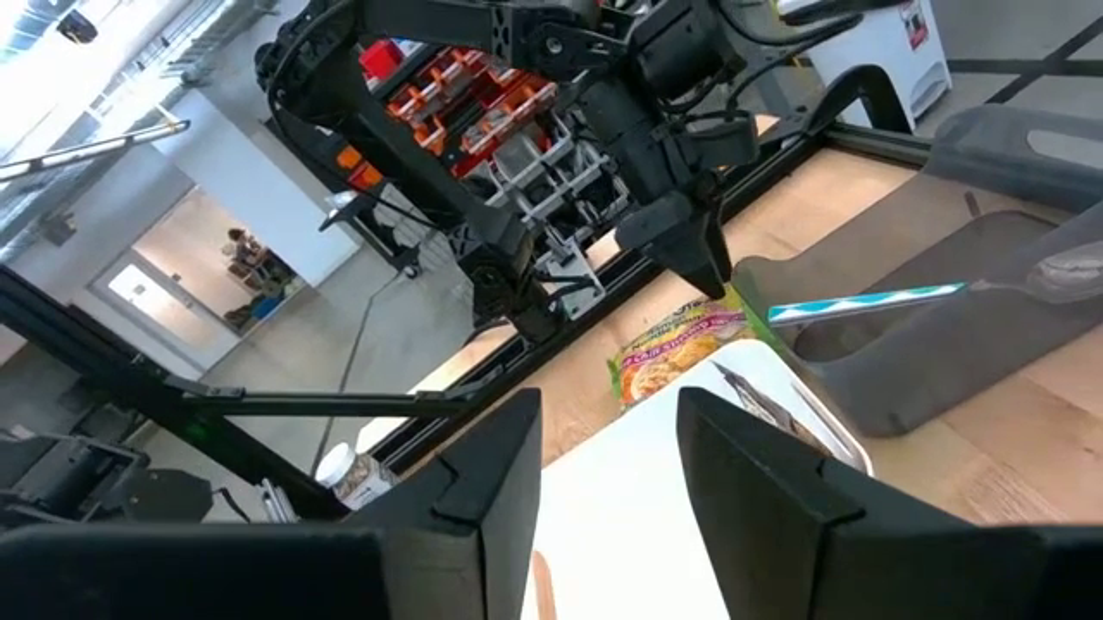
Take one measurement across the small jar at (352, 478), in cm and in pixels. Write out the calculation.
Physical size ≈ 4.8 cm
Edge pixels: (338, 496), (371, 457)
Size in the image = √((371 − 338)² + (496 − 457)²) = 51 px
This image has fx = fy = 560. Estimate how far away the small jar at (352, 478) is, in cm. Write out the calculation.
Distance from the camera = focal length × physical size ÷ size in the image = 560 × 4.8 ÷ 51 = 52.7 cm
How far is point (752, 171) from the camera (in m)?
0.639
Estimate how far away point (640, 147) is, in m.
0.435
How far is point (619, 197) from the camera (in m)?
2.224
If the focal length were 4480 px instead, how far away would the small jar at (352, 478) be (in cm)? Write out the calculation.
Distance from the camera = focal length × physical size ÷ size in the image = 4480 × 4.8 ÷ 51 = 421.6 cm
